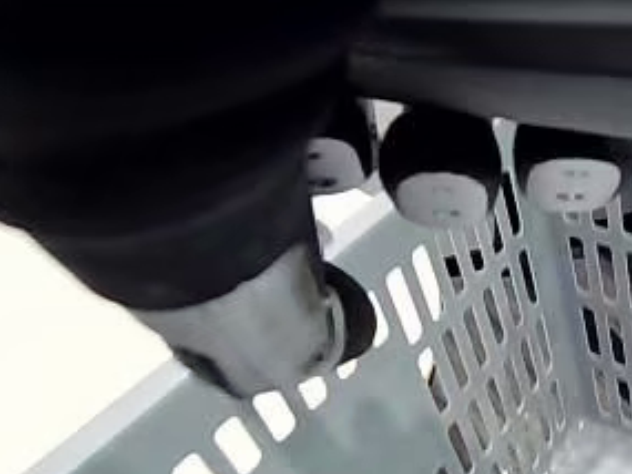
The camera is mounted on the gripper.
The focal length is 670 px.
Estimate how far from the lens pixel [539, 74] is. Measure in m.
About 0.068 m.
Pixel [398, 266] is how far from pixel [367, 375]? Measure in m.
approx 0.041 m
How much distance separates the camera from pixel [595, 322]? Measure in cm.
Close to 30.1 cm.
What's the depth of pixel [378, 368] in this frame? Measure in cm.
Its depth is about 22.1 cm.
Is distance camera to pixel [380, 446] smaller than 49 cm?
Yes.
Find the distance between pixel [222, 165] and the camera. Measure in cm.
Depth: 6.4 cm.
